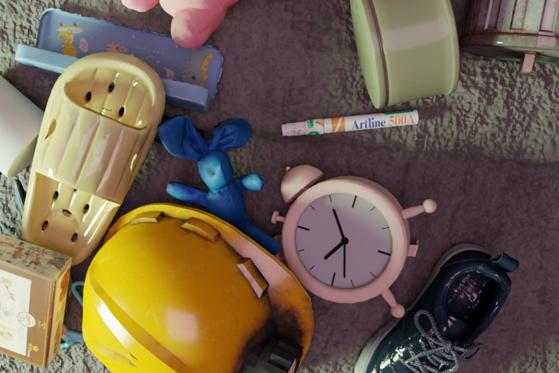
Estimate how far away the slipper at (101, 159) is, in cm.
62.6
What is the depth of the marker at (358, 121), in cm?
67.3
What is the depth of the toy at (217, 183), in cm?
65.6
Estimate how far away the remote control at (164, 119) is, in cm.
66.4
